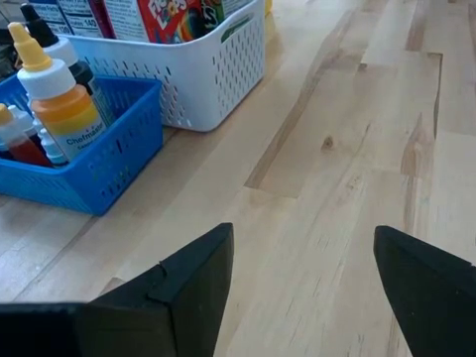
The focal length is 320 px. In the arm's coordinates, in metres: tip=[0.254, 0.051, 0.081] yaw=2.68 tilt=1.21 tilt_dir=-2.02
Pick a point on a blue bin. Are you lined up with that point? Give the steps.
Blue bin: at (81, 187)
Where the gripper would land if lowered vertically: (303, 340)
Offset right in the image ≈ -0.137 m
Offset up in the image ≈ 0.083 m
Image right, in the arm's axes = (cos(yaw), sin(yaw)) = (cos(2.68), sin(2.68)) = (-0.895, 0.445)
Image up, in the arm's axes = (-sin(yaw), cos(yaw)) = (-0.445, -0.895)
Move = offset right * image right + offset up * image up = -0.137 * (-0.895, 0.445) + 0.083 * (-0.445, -0.895) = (0.086, -0.135) m
Target = tip + move = (0.254, 0.051) + (0.086, -0.135) = (0.340, -0.084) m
Length of the move = sqrt(0.086^2 + (-0.135)^2) = 0.160 m
Lined up (within 0.02 m)? 0.160 >= 0.02, so no
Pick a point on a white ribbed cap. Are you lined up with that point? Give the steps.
White ribbed cap: at (49, 83)
Where the gripper would land if lowered vertically: (303, 340)
Offset right in the image ≈ -0.146 m
Offset up in the image ≈ 0.115 m
Image right, in the arm's axes = (cos(yaw), sin(yaw)) = (cos(2.68), sin(2.68)) = (-0.895, 0.445)
Image up, in the arm's axes = (-sin(yaw), cos(yaw)) = (-0.445, -0.895)
Move = offset right * image right + offset up * image up = -0.146 * (-0.895, 0.445) + 0.115 * (-0.445, -0.895) = (0.079, -0.168) m
Target = tip + move = (0.254, 0.051) + (0.079, -0.168) = (0.333, -0.117) m
Length of the move = sqrt(0.079^2 + (-0.168)^2) = 0.186 m
Lined up (within 0.02 m)? 0.186 >= 0.02, so no
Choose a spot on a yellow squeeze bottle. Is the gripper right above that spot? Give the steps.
Yellow squeeze bottle: at (61, 105)
Where the gripper would land if lowered vertically: (303, 340)
Offset right in the image ≈ -0.145 m
Offset up in the image ≈ 0.113 m
Image right, in the arm's axes = (cos(yaw), sin(yaw)) = (cos(2.68), sin(2.68)) = (-0.895, 0.445)
Image up, in the arm's axes = (-sin(yaw), cos(yaw)) = (-0.445, -0.895)
Move = offset right * image right + offset up * image up = -0.145 * (-0.895, 0.445) + 0.113 * (-0.445, -0.895) = (0.079, -0.166) m
Target = tip + move = (0.254, 0.051) + (0.079, -0.166) = (0.333, -0.115) m
Length of the move = sqrt(0.079^2 + (-0.166)^2) = 0.184 m
Lined up (within 0.02 m)? 0.184 >= 0.02, so no
